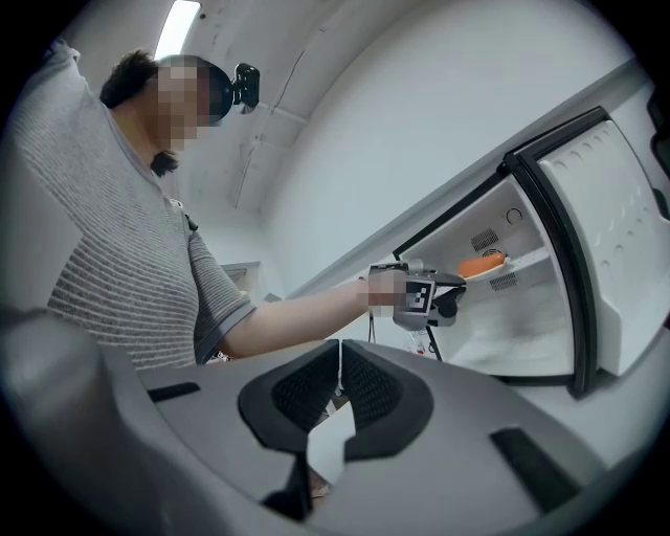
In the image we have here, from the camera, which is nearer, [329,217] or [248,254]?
[329,217]

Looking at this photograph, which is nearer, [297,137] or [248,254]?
[297,137]

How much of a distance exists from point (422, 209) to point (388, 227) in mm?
255

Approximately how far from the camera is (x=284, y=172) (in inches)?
77.56

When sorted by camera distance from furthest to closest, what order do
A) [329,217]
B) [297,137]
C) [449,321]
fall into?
[297,137] > [329,217] > [449,321]

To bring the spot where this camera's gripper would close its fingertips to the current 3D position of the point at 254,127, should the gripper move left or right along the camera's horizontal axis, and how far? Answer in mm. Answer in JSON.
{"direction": "left", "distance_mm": 983}

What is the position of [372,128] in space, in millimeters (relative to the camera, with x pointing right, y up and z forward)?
(259, 1002, 935)

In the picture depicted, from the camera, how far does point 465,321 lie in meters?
0.49

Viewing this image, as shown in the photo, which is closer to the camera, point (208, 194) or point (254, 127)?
point (254, 127)

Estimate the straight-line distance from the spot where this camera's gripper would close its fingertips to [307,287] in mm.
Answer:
1973

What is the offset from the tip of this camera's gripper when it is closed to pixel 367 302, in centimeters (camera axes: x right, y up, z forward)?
(5.7, -0.7, 14.0)

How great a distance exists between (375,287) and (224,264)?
253.4cm

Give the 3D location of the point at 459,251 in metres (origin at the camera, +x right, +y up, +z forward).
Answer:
(0.448, 0.047, 0.495)

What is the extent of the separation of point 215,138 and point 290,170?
43.01 inches

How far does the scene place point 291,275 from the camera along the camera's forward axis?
7.119 feet

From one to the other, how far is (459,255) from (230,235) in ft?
9.26

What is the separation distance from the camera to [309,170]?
155.2 centimetres

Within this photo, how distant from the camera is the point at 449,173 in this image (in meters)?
0.66

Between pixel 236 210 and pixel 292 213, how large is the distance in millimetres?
1342

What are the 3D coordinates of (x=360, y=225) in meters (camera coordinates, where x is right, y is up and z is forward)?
(0.180, 0.295, 1.170)

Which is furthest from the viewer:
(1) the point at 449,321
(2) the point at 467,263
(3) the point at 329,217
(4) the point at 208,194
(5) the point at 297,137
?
(4) the point at 208,194

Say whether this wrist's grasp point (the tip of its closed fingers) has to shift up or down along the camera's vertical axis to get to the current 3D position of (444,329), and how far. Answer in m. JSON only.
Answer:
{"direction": "down", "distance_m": 0.166}

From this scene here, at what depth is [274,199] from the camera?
7.464ft

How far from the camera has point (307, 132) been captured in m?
1.50

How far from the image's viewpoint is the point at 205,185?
1.93 m

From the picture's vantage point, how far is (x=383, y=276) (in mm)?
269

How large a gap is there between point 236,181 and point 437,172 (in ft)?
9.01
